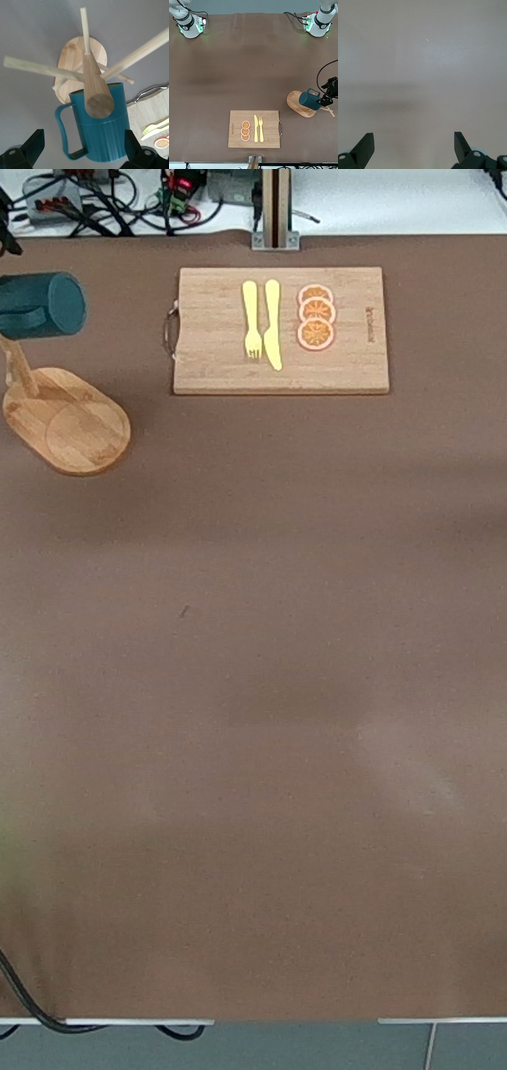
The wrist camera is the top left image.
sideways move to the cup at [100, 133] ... Right: 0.8 in
